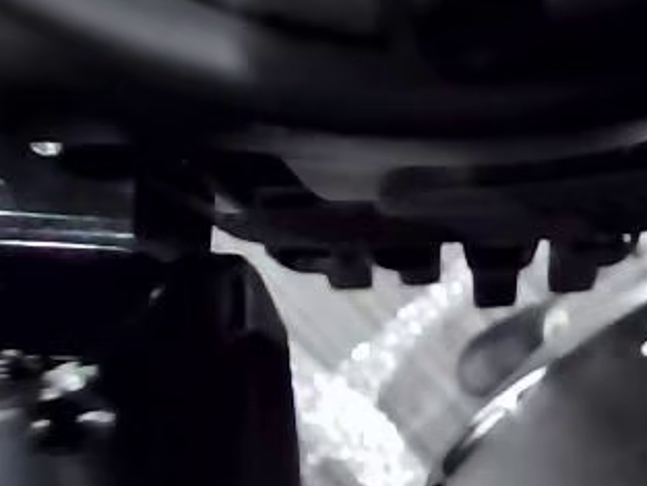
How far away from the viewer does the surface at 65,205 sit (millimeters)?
Its depth is about 63 mm.

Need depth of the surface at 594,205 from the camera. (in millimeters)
About 72 mm from the camera.

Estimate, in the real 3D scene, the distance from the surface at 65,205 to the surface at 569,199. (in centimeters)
I get 5.3 cm.

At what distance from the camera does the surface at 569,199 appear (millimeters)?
Roughly 71 mm.

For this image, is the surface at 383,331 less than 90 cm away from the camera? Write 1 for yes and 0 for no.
1

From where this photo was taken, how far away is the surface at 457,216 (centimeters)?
It's 7.7 cm away.

